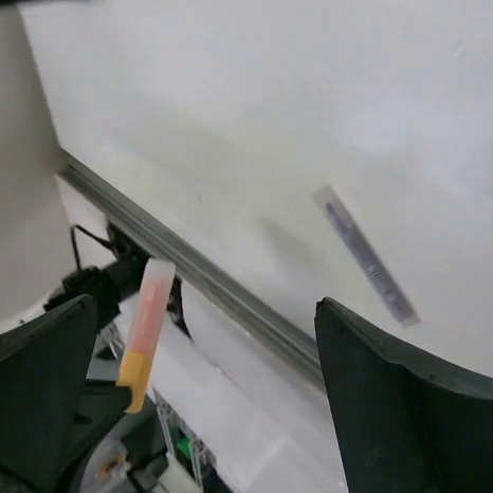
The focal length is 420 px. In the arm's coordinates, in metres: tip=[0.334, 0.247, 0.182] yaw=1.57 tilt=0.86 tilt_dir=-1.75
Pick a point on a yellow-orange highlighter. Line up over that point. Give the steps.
Yellow-orange highlighter: pixel (159, 275)
Going straight down, the gripper lands at: (437, 151)
Gap right in the picture: about -0.120 m
Gap up in the picture: about -0.110 m
Picture right, in the arm's axes = (cos(yaw), sin(yaw)) = (cos(1.57), sin(1.57)) = (0.001, 1.000)
Picture up, in the arm's axes = (-sin(yaw), cos(yaw)) = (-1.000, 0.001)
Move = gap right * picture right + gap up * picture up = -0.120 * (0.001, 1.000) + (-0.110) * (-1.000, 0.001) = (0.110, -0.120) m
New position = tip + move = (0.334, 0.247) + (0.110, -0.120) = (0.444, 0.127) m
Length of the move = sqrt(0.110^2 + (-0.120)^2) = 0.163 m
Lined up already (within 0.02 m)? 0.163 >= 0.02, so no
